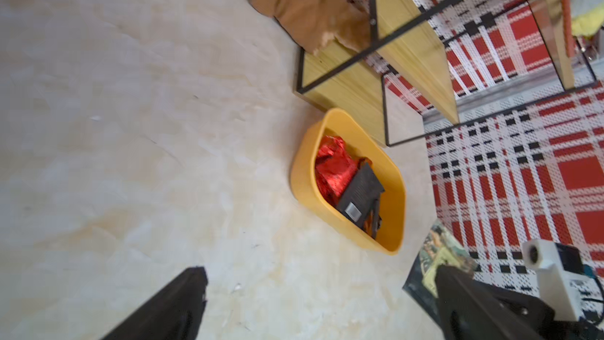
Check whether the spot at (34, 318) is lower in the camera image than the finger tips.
Yes.
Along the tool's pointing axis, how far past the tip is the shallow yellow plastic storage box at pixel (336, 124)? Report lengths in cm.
34.0 cm along the approach axis.
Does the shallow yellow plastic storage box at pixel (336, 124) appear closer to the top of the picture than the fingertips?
Yes.
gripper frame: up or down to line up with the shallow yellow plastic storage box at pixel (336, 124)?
You'd move down.
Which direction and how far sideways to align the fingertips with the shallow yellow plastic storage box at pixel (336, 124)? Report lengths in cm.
Probably 3.3 cm to the right.
